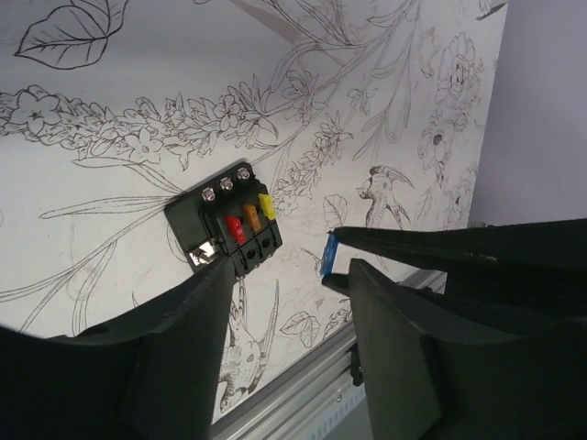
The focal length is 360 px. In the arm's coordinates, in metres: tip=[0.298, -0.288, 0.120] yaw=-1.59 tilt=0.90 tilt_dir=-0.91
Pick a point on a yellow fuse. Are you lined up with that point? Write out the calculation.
Yellow fuse: pixel (251, 217)
Spot straight below the gripper: (158, 204)
Gap right in the image: about 0.050 m
Gap up in the image: about -0.014 m
Image right, in the arm's axes = (cos(yaw), sin(yaw)) = (cos(-1.59), sin(-1.59)) = (-0.019, -1.000)
Image up, in the arm's axes = (-sin(yaw), cos(yaw)) = (1.000, -0.019)
Move = gap right * image right + gap up * image up = 0.050 * (-0.019, -1.000) + (-0.014) * (1.000, -0.019) = (-0.015, -0.050) m
Goal = tip + move = (0.298, -0.288) + (-0.015, -0.050) = (0.283, -0.338) m
Distance to move = sqrt((-0.015)^2 + (-0.050)^2) = 0.052 m
Lined up (within 0.02 m)? 0.052 >= 0.02, so no
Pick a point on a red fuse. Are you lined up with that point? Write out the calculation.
Red fuse: pixel (235, 226)
Spot straight below the gripper: (158, 204)
Gap right in the image: about 0.036 m
Gap up in the image: about -0.017 m
Image right, in the arm's axes = (cos(yaw), sin(yaw)) = (cos(-1.59), sin(-1.59)) = (-0.019, -1.000)
Image up, in the arm's axes = (-sin(yaw), cos(yaw)) = (1.000, -0.019)
Move = gap right * image right + gap up * image up = 0.036 * (-0.019, -1.000) + (-0.017) * (1.000, -0.019) = (-0.018, -0.036) m
Goal = tip + move = (0.298, -0.288) + (-0.018, -0.036) = (0.280, -0.324) m
Distance to move = sqrt((-0.018)^2 + (-0.036)^2) = 0.040 m
Lined up (within 0.02 m)? 0.040 >= 0.02, so no
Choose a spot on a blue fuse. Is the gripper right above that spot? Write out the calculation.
Blue fuse: pixel (331, 247)
Spot straight below the gripper: (158, 204)
Gap right in the image: about 0.029 m
Gap up in the image: about 0.000 m
Image right, in the arm's axes = (cos(yaw), sin(yaw)) = (cos(-1.59), sin(-1.59)) = (-0.019, -1.000)
Image up, in the arm's axes = (-sin(yaw), cos(yaw)) = (1.000, -0.019)
Move = gap right * image right + gap up * image up = 0.029 * (-0.019, -1.000) + 0.000 * (1.000, -0.019) = (-0.001, -0.029) m
Goal = tip + move = (0.298, -0.288) + (-0.001, -0.029) = (0.297, -0.317) m
Distance to move = sqrt((-0.001)^2 + (-0.029)^2) = 0.029 m
Lined up (within 0.02 m)? 0.029 >= 0.02, so no
